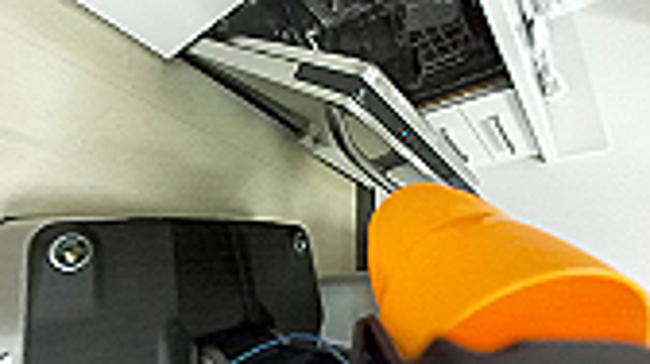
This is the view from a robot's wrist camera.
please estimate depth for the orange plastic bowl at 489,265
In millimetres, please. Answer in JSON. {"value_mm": 109}
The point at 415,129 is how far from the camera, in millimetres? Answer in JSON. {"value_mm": 609}
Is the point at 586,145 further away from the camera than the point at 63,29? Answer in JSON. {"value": true}
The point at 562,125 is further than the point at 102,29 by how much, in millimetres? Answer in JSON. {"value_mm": 359}
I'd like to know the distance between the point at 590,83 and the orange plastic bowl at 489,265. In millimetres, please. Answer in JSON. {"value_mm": 1541}
